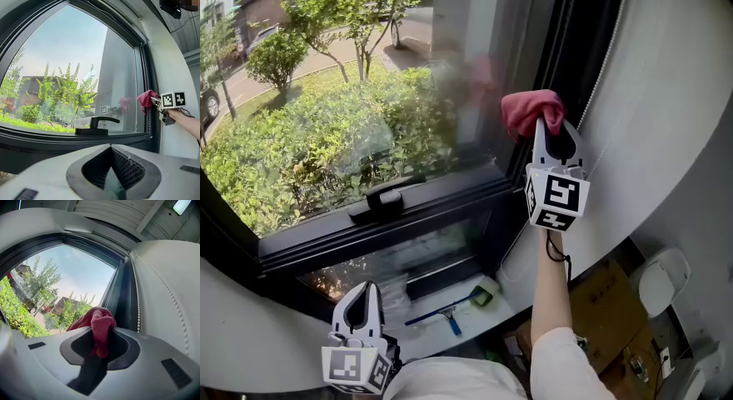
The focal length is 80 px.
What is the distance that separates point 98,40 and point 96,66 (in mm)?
200

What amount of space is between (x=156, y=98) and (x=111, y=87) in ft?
0.836

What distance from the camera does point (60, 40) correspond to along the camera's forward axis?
0.296 m

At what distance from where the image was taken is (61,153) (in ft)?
0.491

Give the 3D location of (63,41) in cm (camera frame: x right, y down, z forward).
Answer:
(-17.2, -27.2, 30.4)

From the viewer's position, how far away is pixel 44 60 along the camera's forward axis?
0.833 feet

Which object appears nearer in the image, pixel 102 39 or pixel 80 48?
pixel 80 48

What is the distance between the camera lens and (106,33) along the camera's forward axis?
0.487 m

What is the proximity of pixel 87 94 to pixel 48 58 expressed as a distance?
0.704 ft

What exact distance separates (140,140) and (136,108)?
22.5 cm

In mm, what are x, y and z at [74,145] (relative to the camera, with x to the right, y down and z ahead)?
(-63, 106, 163)

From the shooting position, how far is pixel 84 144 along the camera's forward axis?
175 millimetres

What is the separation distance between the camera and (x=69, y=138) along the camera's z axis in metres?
0.179

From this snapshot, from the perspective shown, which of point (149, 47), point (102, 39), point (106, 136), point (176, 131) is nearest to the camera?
point (106, 136)

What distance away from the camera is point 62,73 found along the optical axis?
294 millimetres

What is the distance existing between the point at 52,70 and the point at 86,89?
0.156m

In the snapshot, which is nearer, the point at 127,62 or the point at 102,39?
the point at 102,39

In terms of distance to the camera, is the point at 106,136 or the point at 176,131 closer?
the point at 106,136

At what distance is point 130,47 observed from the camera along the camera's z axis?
0.648 m

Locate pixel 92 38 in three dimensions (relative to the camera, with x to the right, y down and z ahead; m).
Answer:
(-0.051, -0.371, 0.404)

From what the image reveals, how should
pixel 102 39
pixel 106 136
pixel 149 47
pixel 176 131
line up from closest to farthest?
pixel 106 136 < pixel 176 131 < pixel 102 39 < pixel 149 47

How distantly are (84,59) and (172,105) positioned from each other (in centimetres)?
43.0

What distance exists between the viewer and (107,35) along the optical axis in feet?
1.594
